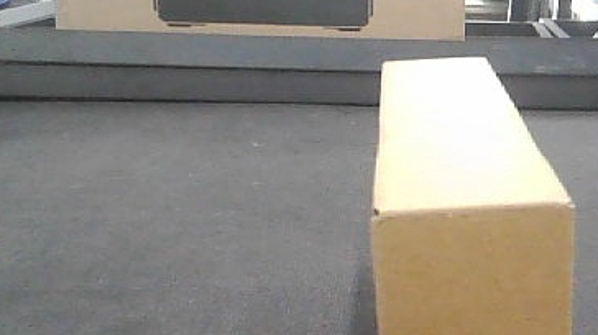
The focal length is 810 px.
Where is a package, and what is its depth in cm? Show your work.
Pixel: (467, 252)
Edges: (373, 269), (572, 271)
Span in pixels = √((572 - 373)² + (271 - 269)²) = 199 px
True span ≈ 5.6 cm
Depth = focal length · true span / span in pixels = 810 · 5.6 / 199 = 22.8 cm
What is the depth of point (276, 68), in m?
0.925
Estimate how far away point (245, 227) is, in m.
0.594
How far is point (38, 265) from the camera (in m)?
0.532
